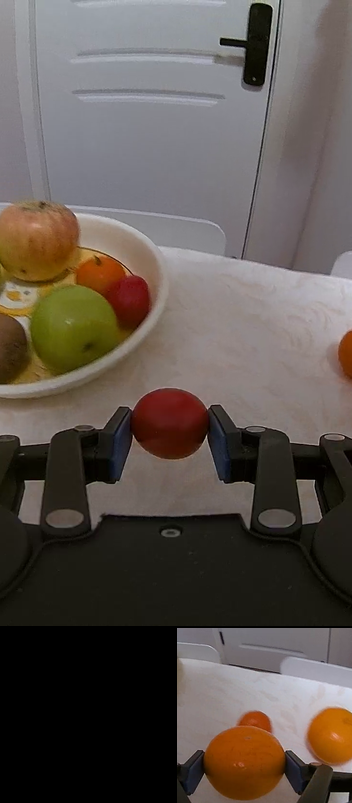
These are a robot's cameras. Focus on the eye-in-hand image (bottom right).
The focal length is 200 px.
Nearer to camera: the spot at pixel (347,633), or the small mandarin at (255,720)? small mandarin at (255,720)
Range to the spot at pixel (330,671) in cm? 25.1
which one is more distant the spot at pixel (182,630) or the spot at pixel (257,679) spot at pixel (182,630)
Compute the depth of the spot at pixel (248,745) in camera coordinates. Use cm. 11.8
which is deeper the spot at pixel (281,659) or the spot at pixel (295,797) spot at pixel (281,659)
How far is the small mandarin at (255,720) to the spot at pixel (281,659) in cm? 122.3
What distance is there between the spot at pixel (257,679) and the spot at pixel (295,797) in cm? 17.5
